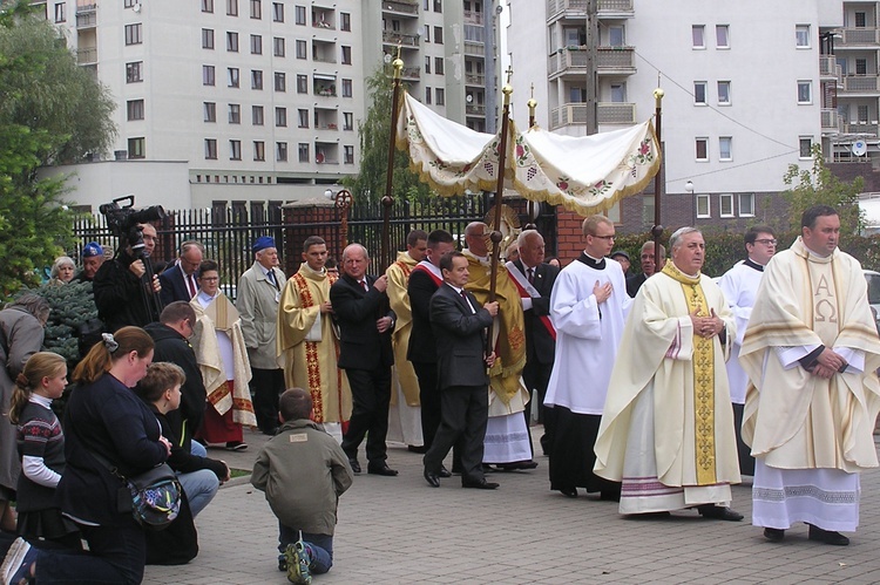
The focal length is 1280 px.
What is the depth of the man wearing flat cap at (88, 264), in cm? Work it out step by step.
Edges: (94, 241), (83, 282)
Real size ≈ 41.0 cm
Size in pixels = √((94 − 83)² + (282 − 241)²) = 42 px
Depth = focal length × real size / size in pixels = 1280 × 41.0 / 42 = 1249.5 cm
